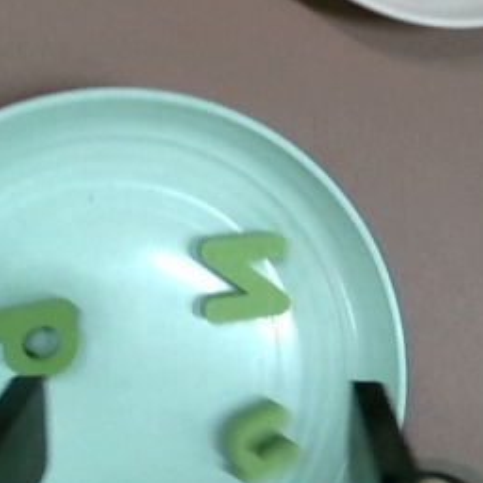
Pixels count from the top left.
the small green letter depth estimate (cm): 26
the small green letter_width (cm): 2
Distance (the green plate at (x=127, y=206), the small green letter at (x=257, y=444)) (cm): 10
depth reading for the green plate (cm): 25
